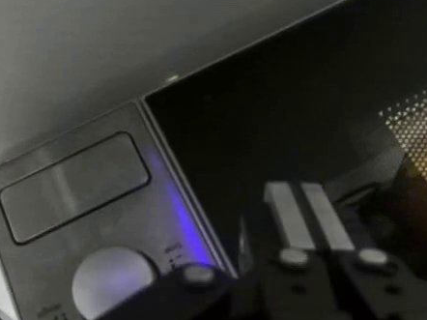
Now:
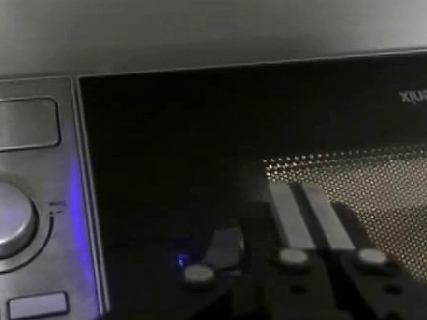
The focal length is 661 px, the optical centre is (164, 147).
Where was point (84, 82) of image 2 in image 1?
[151, 101]
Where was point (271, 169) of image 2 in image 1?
[392, 121]
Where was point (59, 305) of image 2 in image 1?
out of view
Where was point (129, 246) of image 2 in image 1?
hidden
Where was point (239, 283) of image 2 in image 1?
on the gripper
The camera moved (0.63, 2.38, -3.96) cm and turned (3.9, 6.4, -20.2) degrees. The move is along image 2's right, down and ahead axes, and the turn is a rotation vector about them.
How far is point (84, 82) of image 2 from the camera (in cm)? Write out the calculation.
Match in image 1: (151, 101)
Lens distortion: small
Corrected for the turn = (151, 101) rotated by (-3.9, -6.4, 20.2) degrees = (87, 130)
Disparity in y = 130 - 82 = 48 px
Pixels from centre = 130 - 147 = -17 px
Depth = (focal length · move down - pixels from centre · move ahead) / disparity = (661 · 2.38 - (-17) · (-3.96)) / 48 = (1573.18 - 67.32) / 48 = 1505.86 / 48 = 31.4 cm
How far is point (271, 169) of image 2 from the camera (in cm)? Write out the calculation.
Match in image 1: (392, 121)
Lens distortion: small
Corrected for the turn = (392, 121) rotated by (-3.9, -6.4, 20.2) degrees = (302, 231)
Disparity in y = 231 - 169 = 62 px
Pixels from centre = 231 - 147 = 84 px
Depth = (focal length · move down - pixels from centre · move ahead) / disparity = (661 · 2.38 - 84 · (-3.96)) / 62 = (1573.18 - (-332.64)) / 62 = 1905.82 / 62 = 30.7 cm
